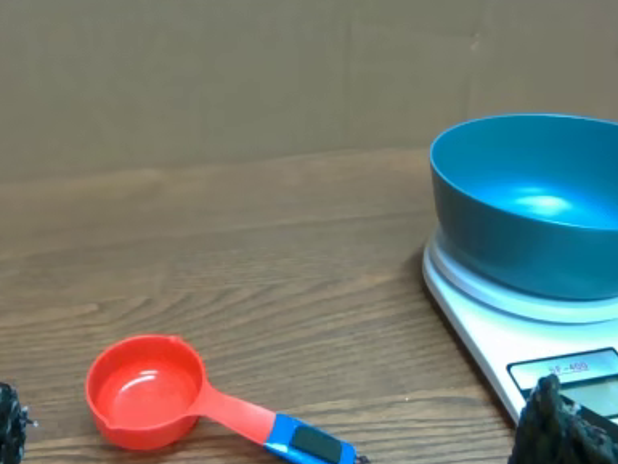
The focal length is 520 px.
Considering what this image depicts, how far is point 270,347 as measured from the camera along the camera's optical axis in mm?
342

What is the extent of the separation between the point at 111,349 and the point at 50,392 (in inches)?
2.26

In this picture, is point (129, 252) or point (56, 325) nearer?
point (56, 325)

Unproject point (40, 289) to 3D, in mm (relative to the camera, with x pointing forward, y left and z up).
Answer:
(397, 211, -45)

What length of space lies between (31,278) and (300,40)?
0.36 m

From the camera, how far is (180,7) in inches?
20.57

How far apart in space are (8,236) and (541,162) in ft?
1.53

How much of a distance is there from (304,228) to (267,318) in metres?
0.12

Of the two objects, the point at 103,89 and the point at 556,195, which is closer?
the point at 556,195

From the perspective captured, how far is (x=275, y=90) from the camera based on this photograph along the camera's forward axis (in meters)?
0.58

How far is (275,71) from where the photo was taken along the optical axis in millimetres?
571

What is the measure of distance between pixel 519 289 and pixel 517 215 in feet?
0.21

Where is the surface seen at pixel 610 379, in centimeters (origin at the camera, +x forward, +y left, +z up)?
(29.3, -16.4, -8.1)

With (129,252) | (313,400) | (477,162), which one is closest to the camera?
(313,400)

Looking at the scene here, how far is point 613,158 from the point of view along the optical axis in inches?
15.21

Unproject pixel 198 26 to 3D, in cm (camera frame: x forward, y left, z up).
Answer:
(53.4, 11.6, 21.4)

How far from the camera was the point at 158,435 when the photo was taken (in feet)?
0.86

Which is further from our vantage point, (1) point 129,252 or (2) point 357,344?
(1) point 129,252

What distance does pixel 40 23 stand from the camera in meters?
0.50

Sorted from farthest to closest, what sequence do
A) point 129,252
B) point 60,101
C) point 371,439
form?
1. point 60,101
2. point 129,252
3. point 371,439

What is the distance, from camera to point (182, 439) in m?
0.28

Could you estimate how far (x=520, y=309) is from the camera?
0.32 meters

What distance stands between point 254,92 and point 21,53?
0.24 metres
